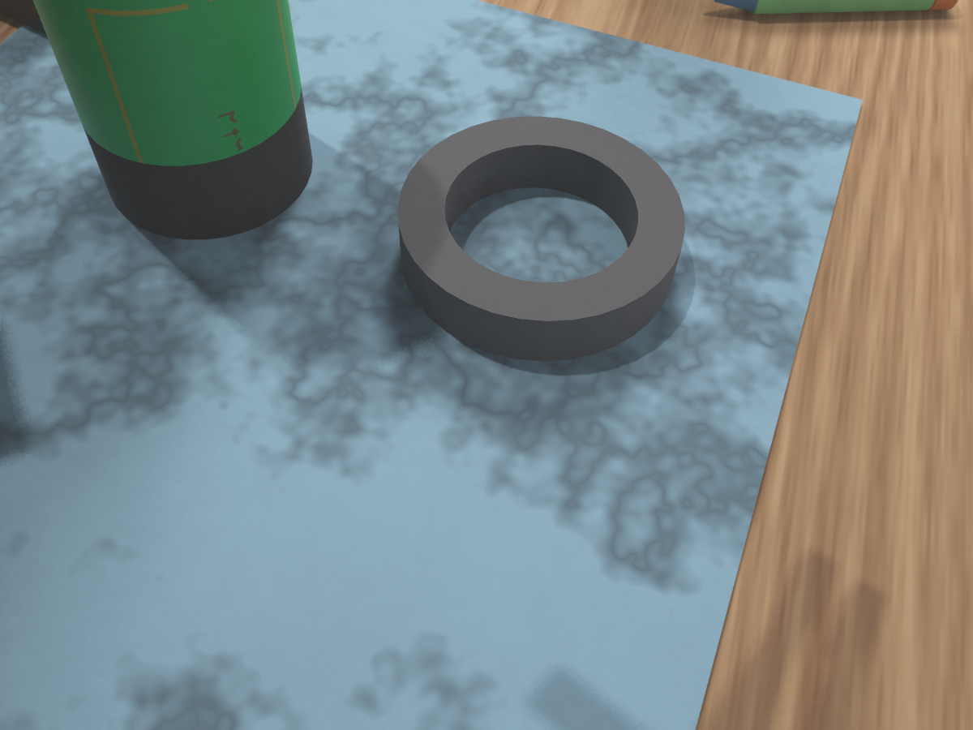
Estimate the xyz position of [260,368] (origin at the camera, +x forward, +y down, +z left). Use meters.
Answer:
(0.356, 0.001, 0.084)

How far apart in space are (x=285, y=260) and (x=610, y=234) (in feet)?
0.442

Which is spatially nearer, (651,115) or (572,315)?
(572,315)

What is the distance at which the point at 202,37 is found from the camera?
0.324 m

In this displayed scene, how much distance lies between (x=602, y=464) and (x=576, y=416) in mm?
22

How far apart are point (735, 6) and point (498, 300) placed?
0.836 ft

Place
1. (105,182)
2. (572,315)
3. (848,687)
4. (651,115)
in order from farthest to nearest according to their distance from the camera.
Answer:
(651,115)
(105,182)
(572,315)
(848,687)

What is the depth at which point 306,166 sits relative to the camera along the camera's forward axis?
0.410 m

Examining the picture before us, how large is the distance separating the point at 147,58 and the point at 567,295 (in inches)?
6.52

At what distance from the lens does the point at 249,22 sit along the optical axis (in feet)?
1.093

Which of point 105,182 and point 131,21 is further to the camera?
point 105,182

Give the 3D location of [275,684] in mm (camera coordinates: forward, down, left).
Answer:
(287, 96, 63)

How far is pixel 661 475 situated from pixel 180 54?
219 millimetres

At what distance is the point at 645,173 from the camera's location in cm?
39.0

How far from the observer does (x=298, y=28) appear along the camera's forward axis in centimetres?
48.2

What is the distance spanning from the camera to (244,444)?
1.105 feet

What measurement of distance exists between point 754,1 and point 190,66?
0.988ft

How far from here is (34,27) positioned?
473 millimetres

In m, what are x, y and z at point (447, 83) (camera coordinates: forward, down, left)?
(0.459, -0.135, 0.018)

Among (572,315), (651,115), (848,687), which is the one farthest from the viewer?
(651,115)

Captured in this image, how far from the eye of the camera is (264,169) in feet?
1.251

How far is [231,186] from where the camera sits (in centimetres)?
37.6

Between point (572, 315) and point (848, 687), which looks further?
point (572, 315)
